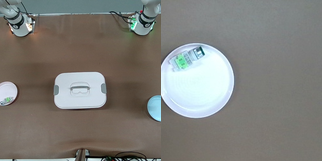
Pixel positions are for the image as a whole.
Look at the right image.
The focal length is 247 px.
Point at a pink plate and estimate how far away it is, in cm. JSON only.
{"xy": [197, 81], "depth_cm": 61.7}
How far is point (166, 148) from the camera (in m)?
0.658
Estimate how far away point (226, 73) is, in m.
0.614
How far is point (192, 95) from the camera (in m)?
0.624
